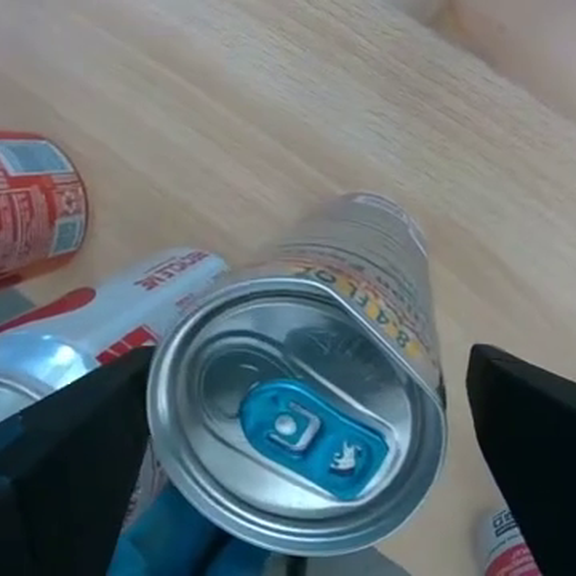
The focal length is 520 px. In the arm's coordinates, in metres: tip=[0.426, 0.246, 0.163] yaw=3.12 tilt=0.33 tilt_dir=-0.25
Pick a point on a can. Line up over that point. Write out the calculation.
Can: pixel (300, 408)
Going straight down, the gripper lands at: (318, 376)
Gap right in the picture ≈ 0.000 m
Gap up in the picture ≈ 0.000 m
Picture right, in the arm's axes = (cos(yaw), sin(yaw)) = (cos(3.12), sin(3.12)) = (-1.000, 0.022)
Picture up, in the arm's axes = (-sin(yaw), cos(yaw)) = (-0.022, -1.000)
Move = gap right × picture right + gap up × picture up = 0.000 × (-1.000, 0.022) + 0.000 × (-0.022, -1.000) = (0.000, 0.000) m
New position = tip + move = (0.426, 0.246) + (0.000, 0.000) = (0.426, 0.246) m
Distance to move = √(0.000² + 0.000²) = 0.000 m
Lined up before moving (within 0.02 m)? 0.000 < 0.02, so yes
